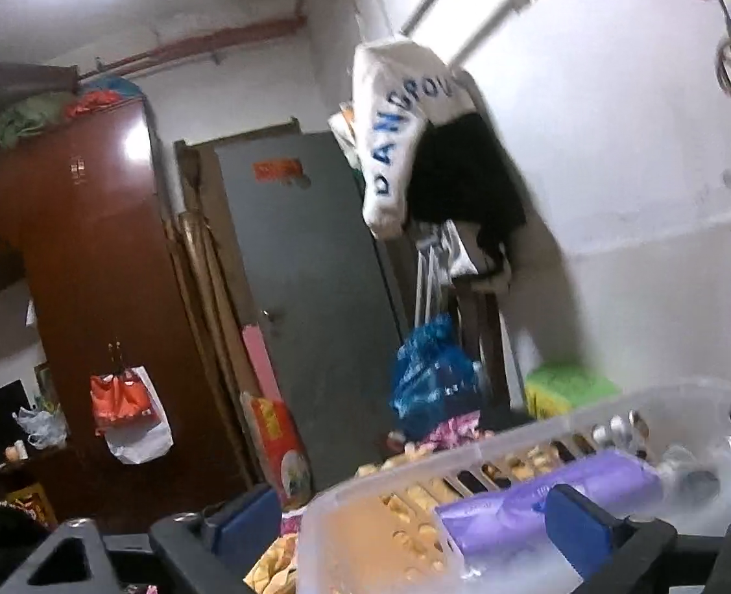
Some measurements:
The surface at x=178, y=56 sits 2.680 metres from the camera.
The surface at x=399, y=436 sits 1.594 metres from the camera.
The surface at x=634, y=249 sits 0.978 metres from the camera.
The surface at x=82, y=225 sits 2.079 metres from the camera.
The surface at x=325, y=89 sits 2.801 metres from the camera.
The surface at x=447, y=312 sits 1.842 metres from the camera.
